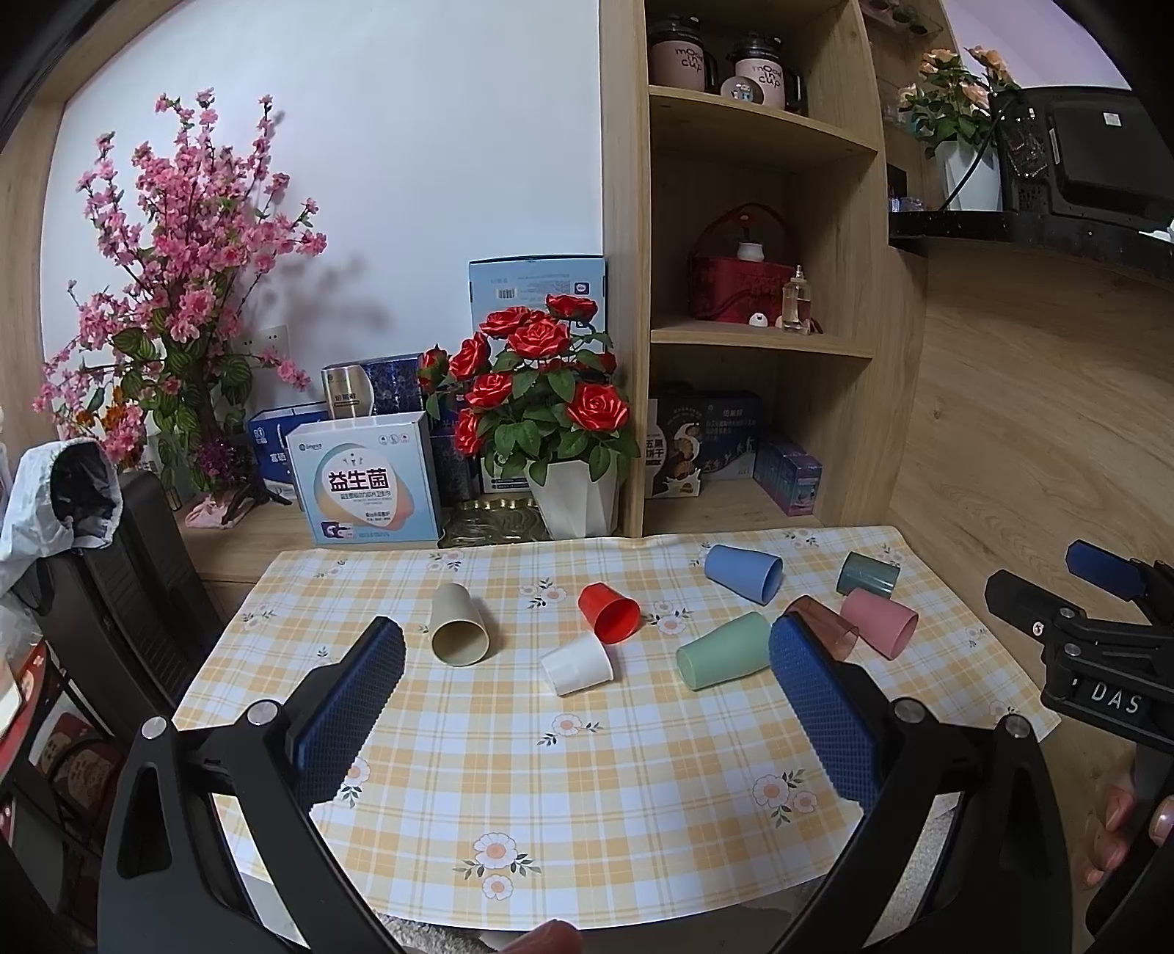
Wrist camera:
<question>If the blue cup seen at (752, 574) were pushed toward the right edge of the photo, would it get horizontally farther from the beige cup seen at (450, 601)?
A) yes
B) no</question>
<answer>A) yes</answer>
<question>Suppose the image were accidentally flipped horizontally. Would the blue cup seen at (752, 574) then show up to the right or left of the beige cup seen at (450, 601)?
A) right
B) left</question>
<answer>B) left</answer>
